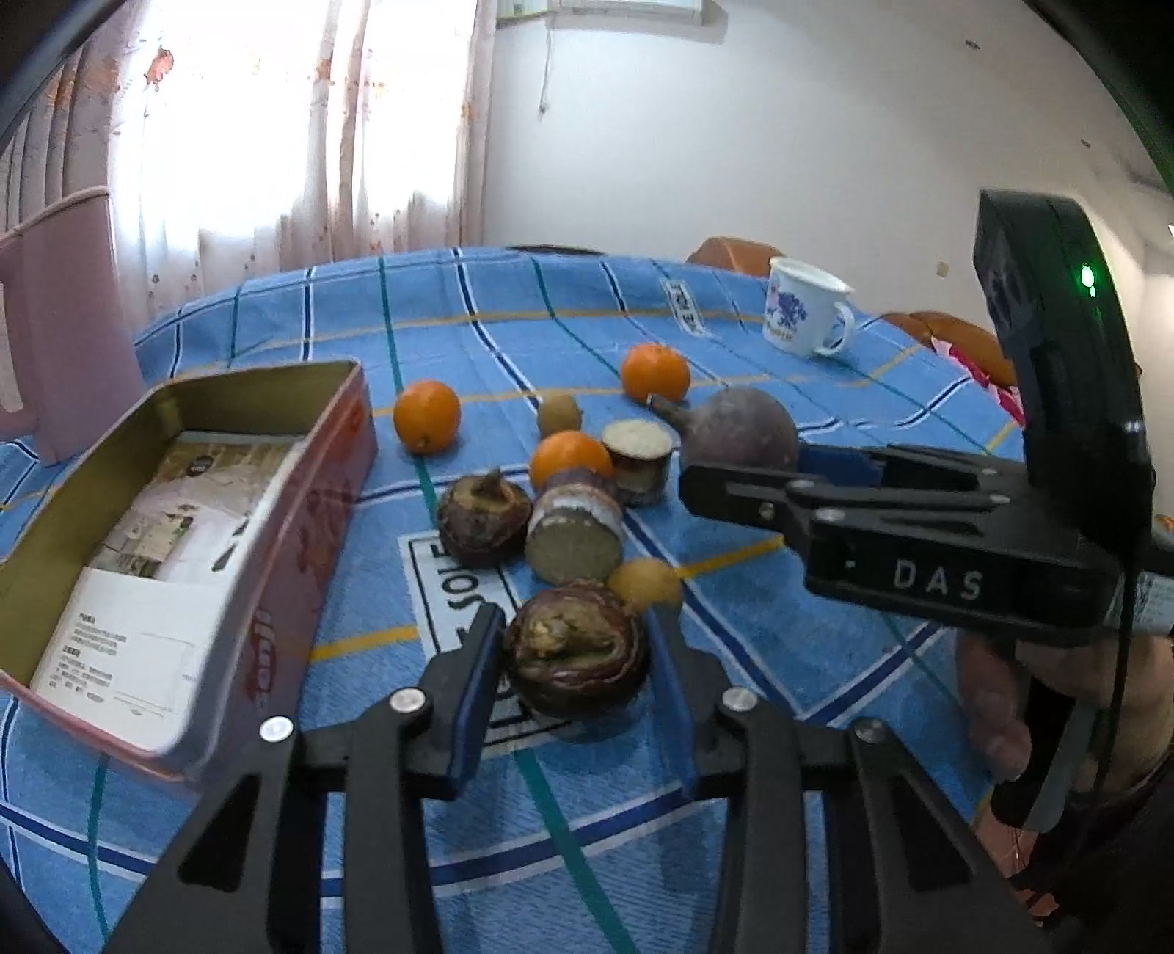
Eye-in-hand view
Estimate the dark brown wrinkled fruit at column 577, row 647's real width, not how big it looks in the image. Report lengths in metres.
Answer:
0.036
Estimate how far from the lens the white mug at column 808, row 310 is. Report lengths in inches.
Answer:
16.0
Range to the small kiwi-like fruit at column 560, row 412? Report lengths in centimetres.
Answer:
23.1
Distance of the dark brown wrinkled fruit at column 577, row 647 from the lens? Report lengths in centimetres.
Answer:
10.4
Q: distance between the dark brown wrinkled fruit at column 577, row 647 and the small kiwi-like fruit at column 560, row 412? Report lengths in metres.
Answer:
0.151
